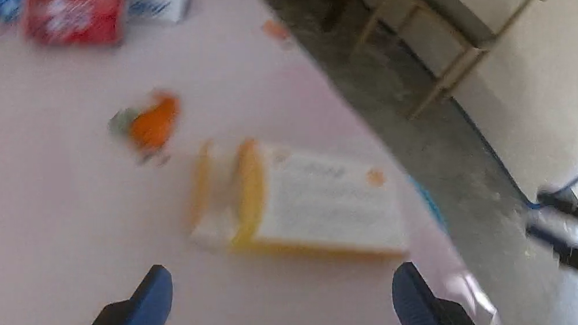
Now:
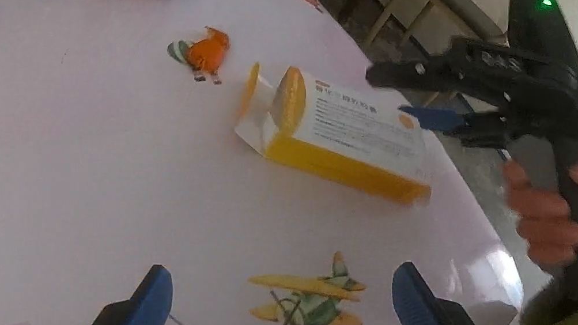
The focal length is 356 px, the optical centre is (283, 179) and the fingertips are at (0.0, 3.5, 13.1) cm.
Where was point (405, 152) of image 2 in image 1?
[375, 218]
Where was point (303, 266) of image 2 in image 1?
out of view
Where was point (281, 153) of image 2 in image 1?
[238, 246]
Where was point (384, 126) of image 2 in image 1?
[352, 192]
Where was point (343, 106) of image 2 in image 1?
[307, 178]
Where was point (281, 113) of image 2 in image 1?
[233, 204]
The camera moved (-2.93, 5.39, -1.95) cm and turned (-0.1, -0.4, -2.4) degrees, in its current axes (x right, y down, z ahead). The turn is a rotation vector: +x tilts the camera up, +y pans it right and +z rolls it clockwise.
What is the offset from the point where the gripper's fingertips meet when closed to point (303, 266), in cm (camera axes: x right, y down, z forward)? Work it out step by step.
In image 1: out of view, so can't triangulate
Estimated depth ≈ 19.7 cm
Right of the camera = (x - centre x) × depth / focal length = (303 - 283) × 19.7 / 356 = 1.1 cm
Down from the camera = (y - centre y) × depth / focal length = (266 - 179) × 19.7 / 356 = 4.8 cm
From the fingertips = (right, down, depth) - fingertips = (1.1, 4.8, 19.7) - (0.0, 3.5, 13.1) = (1.1, 1.3, 6.6) cm
Between the fingers? no
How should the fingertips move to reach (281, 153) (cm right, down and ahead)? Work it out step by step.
In image 1: (238, 246)
Lens distortion: small
Corrected for the turn = (238, 246) rotated by (0.1, 0.4, 2.4) degrees = (238, 243)
Disparity in y = 243 - 153 = 90 px
Pixels from centre = 243 - 179 = 64 px
Depth = (focal length × move down - pixels from centre × move ahead) / disparity = (356 × 5.39 - 64 × (-1.95)) / 90 = (1918.84 - (-124.8)) / 90 = 2043.64 / 90 = 22.7 cm
Right of the camera = (x - centre x) × depth / focal length = (281 - 283) × 22.7 / 356 = -0.1 cm
Down from the camera = (y - centre y) × depth / focal length = (153 - 179) × 22.7 / 356 = -1.7 cm
From the fingertips = (right, down, depth) - fingertips = (-0.1, -1.7, 22.7) - (0.0, 3.5, 13.1) = (-0.1, -5.2, 9.6) cm
Between the fingers? no
